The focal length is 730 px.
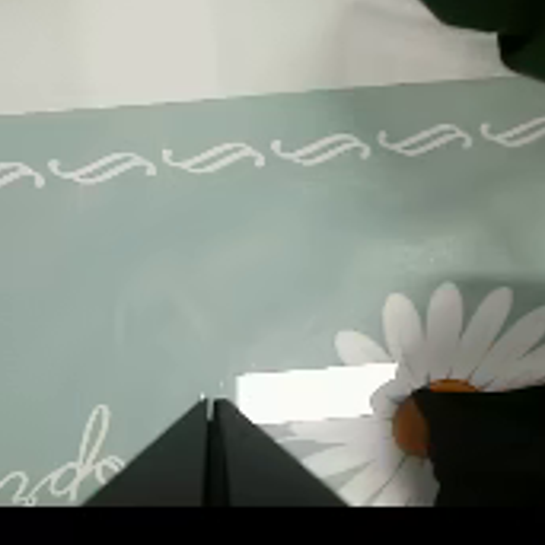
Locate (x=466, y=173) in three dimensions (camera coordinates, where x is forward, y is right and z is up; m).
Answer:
(0.284, 0.073, 0.037)

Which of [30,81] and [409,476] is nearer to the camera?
[30,81]

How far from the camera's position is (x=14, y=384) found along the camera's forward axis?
0.279 metres

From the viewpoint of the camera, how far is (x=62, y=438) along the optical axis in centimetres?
29.4

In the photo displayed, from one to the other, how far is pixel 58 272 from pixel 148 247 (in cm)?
3.4

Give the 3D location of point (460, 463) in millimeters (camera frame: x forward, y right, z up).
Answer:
(292, 73, -75)

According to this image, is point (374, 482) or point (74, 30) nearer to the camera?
point (74, 30)

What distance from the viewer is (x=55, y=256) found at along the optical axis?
0.262 meters

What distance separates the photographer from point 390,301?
11.77 inches

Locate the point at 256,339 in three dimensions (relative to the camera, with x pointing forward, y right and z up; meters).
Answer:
(0.296, -0.007, -0.027)

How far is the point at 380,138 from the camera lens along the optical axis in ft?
0.890

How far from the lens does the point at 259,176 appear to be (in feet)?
0.877

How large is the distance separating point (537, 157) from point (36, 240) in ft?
0.623

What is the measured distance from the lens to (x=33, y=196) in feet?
0.829

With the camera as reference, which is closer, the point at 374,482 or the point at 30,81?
the point at 30,81

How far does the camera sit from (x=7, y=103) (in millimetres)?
237

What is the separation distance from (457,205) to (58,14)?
161mm

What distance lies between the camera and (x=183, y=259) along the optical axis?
274 mm

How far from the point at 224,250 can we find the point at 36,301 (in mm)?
73

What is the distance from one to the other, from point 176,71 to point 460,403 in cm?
16.9

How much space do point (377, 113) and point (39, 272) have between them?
13.6 centimetres
